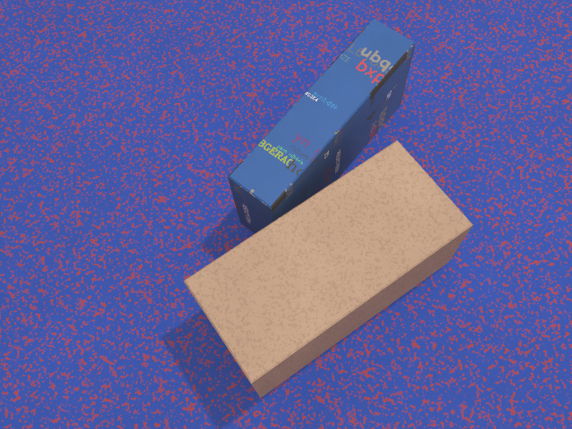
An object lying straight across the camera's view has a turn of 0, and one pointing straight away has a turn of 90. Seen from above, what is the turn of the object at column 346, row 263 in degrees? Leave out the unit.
35
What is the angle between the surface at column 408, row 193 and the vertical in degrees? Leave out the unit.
90
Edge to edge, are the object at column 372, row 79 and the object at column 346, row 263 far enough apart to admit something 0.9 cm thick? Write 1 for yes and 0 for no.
0
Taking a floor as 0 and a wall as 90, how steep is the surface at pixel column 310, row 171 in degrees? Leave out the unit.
89
